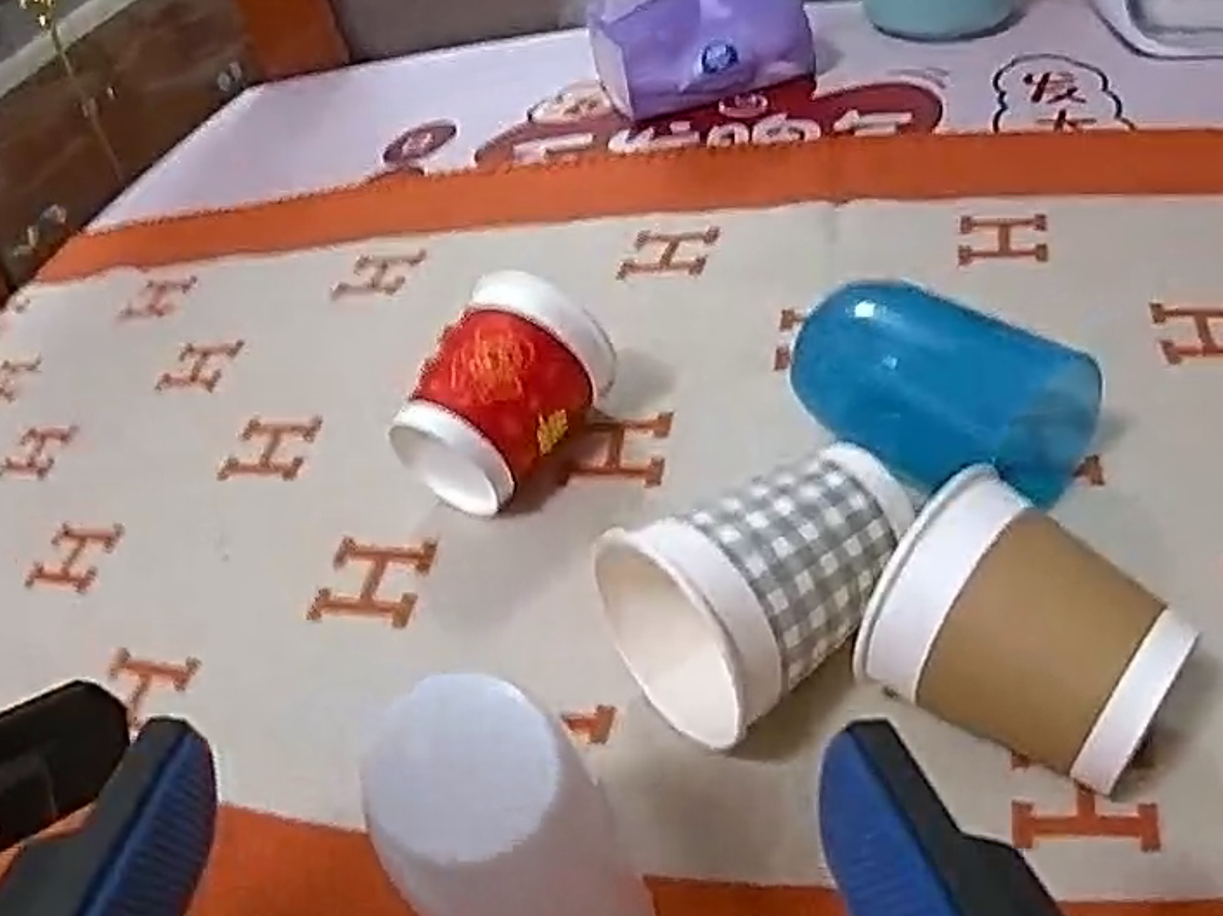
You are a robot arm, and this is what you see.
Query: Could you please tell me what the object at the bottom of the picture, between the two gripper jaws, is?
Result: It is an upside-down, whitish translucent cup.
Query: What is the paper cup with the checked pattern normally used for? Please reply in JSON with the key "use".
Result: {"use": "holding drinks"}
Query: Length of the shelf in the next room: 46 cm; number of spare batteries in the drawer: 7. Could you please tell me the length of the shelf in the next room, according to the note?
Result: It is 46 cm.
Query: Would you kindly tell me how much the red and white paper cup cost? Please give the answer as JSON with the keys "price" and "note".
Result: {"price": null, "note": "The price can't be told from the photo."}
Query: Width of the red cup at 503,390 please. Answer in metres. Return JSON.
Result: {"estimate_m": 0.064}
